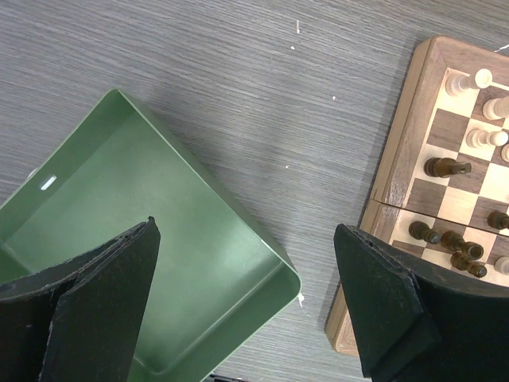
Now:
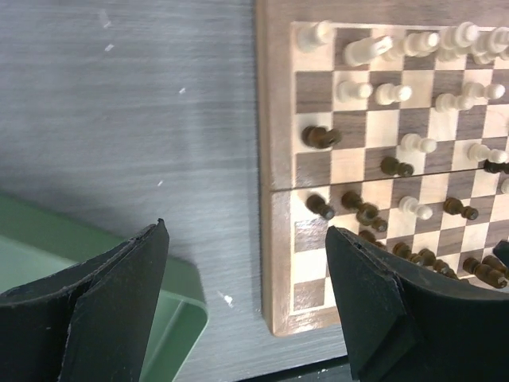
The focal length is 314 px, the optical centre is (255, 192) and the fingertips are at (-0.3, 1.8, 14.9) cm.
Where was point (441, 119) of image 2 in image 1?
out of view
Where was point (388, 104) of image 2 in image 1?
out of view
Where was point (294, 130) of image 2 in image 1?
[420, 156]
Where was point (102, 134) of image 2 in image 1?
[260, 110]
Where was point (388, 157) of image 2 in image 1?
[498, 212]
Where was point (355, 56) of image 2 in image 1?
[497, 109]
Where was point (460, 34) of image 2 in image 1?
out of view
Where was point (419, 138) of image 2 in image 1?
out of view
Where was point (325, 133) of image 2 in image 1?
[454, 162]
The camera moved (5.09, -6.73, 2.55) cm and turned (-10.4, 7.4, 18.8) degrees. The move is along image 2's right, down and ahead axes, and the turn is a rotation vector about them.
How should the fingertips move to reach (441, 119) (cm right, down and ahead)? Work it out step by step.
Match in image 1: out of view, so can't triangulate
Depth by eye ≈ 26.7 cm
Right of the camera ≈ 16.0 cm
Down from the camera ≈ -6.3 cm
From the fingertips = (right, down, depth) − fingertips = (16.0, -6.3, 26.7) − (-0.3, 1.8, 14.9) = (16.3, -8.1, 11.8) cm
Would closing now pinch that exact spot? no
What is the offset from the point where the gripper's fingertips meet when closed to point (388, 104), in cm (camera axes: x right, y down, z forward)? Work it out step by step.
Match in image 1: out of view, so can't triangulate
Depth by eye ≈ 24.3 cm
Right of the camera = (x − centre x) × depth / focal length = (388 − 255) × 24.3 / 314 = 10.3 cm
Down from the camera = (y − centre y) × depth / focal length = (104 − 192) × 24.3 / 314 = -6.8 cm
From the fingertips = (right, down, depth) − fingertips = (10.3, -6.8, 24.3) − (-0.3, 1.8, 14.9) = (10.6, -8.6, 9.4) cm
Would closing now pinch that exact spot? no
